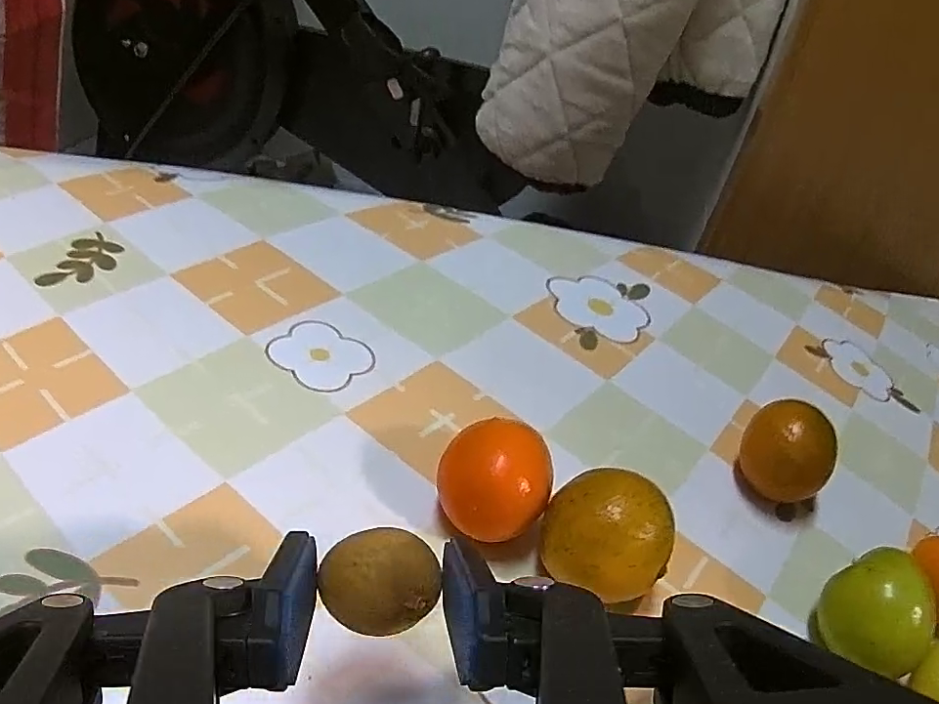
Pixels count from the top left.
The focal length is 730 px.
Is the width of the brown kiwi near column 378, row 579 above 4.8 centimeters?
no
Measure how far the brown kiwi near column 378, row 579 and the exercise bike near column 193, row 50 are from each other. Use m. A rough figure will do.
1.12 meters
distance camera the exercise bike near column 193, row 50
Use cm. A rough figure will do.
106 centimeters
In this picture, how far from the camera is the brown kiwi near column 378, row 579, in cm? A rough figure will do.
14 centimeters
